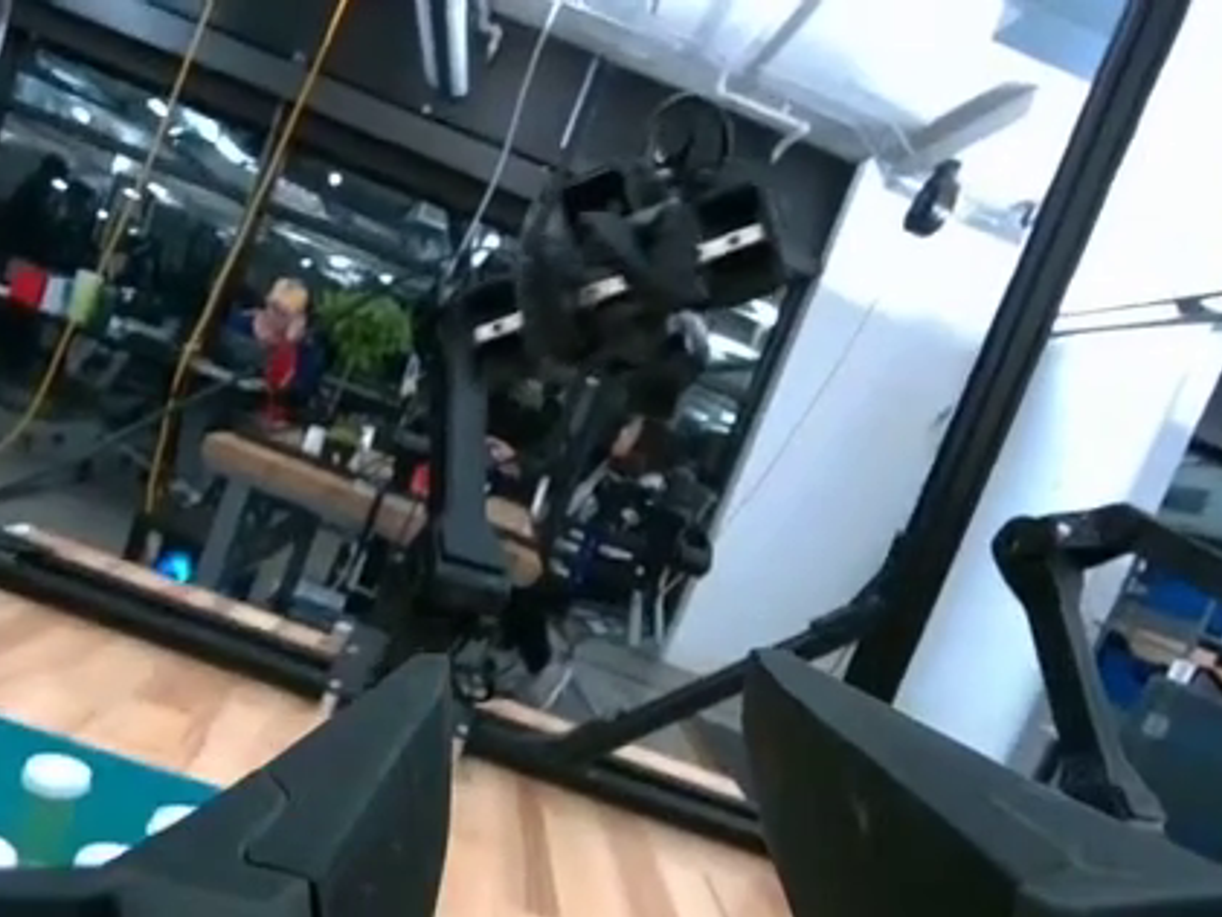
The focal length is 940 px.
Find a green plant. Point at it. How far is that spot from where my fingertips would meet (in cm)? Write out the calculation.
Where the fingertips would meet: pixel (610, 695), depth ≈ 11.0 cm
Green plant: pixel (372, 323), depth ≈ 285.4 cm
Forward = object depth - fingertip depth = 285.4 - 11.0 = 274.4 cm
Right of the fingertips ≈ -46.7 cm
Down from the fingertips ≈ -64.9 cm
Distance = sqrt(forward^2 + right^2 + down^2) = sqrt(274.4^2 + (-46.7)^2 + (-64.9)^2) = 285.8 cm
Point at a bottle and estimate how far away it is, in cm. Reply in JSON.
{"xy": [56, 779], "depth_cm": 39.3}
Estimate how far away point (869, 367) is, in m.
4.294
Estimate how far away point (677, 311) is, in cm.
50.6
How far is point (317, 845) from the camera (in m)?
0.063
